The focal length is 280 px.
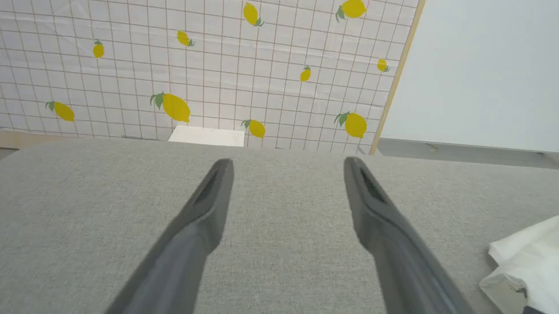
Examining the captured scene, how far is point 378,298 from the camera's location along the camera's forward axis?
225 mm

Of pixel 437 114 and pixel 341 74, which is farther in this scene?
pixel 437 114

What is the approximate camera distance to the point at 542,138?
1.281 meters

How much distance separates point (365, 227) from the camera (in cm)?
9.7

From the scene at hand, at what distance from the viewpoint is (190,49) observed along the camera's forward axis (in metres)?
0.795

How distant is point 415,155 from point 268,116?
76.0cm

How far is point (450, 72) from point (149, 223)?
1188 millimetres

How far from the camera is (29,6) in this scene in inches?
27.35

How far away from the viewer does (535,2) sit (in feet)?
3.128

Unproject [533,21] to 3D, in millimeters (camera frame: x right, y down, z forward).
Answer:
(938, -502, 988)

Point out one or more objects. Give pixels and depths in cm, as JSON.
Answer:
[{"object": "lemon-patterned grid wall", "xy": [171, 54], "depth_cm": 79.8}]

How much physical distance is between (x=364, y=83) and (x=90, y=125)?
0.892 m

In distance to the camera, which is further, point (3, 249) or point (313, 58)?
point (313, 58)

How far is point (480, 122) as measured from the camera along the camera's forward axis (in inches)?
47.42

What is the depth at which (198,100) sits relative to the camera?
0.877 m

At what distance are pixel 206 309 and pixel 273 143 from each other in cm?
78.2

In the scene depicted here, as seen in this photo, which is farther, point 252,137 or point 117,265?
point 252,137

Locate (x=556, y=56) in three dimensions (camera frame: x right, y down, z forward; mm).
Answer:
(1105, -402, 1067)
